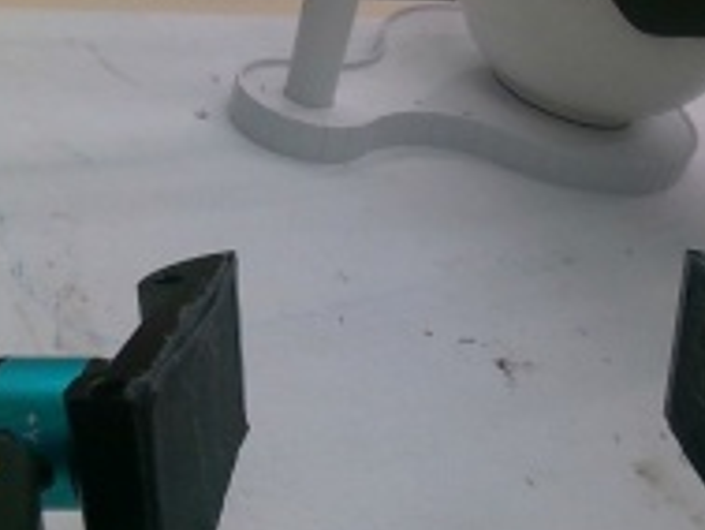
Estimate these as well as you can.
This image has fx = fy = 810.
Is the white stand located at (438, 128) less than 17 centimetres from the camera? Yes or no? No.
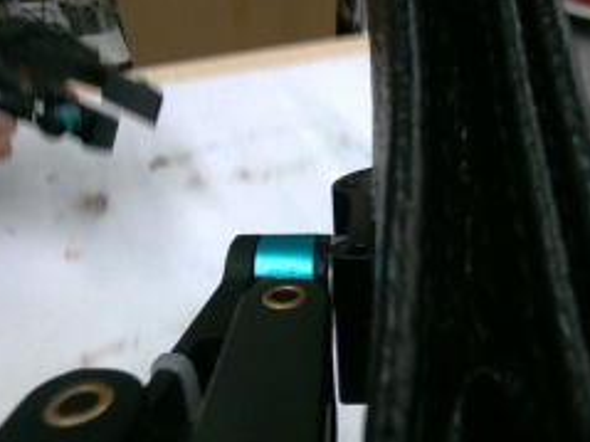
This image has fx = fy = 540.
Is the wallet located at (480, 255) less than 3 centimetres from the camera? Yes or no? No.
